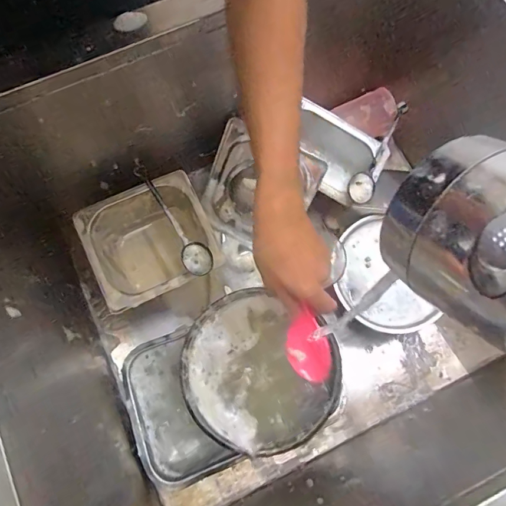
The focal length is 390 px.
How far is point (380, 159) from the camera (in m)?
0.594
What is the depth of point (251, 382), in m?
0.534
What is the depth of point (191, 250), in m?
0.554
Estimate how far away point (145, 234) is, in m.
0.564
